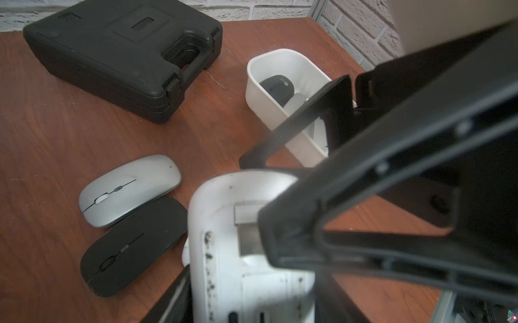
Hey, how wide's the white mouse at <148, 177> in cm? 5.4
Range to the white mouse at <148, 177> in cm? 22.8
